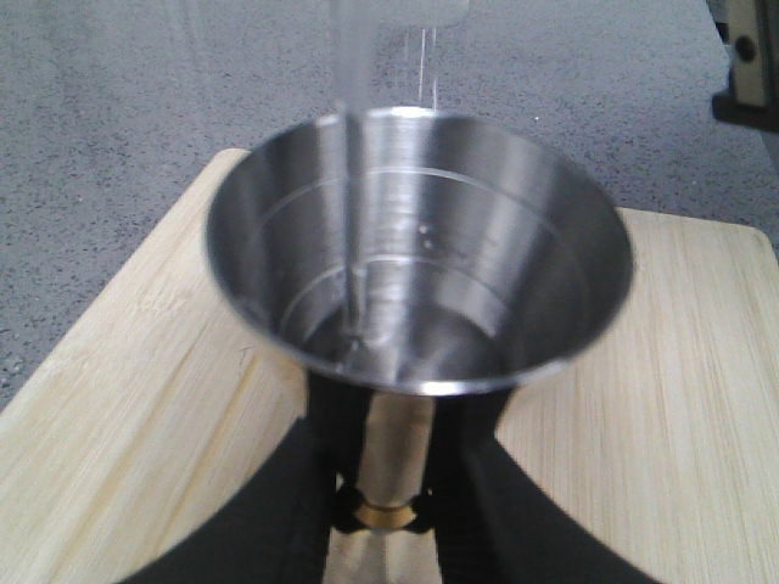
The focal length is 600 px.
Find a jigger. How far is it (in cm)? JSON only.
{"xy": [420, 250], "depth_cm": 9.4}
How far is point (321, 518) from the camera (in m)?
0.084
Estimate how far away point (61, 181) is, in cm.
32.4
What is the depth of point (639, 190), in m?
0.339
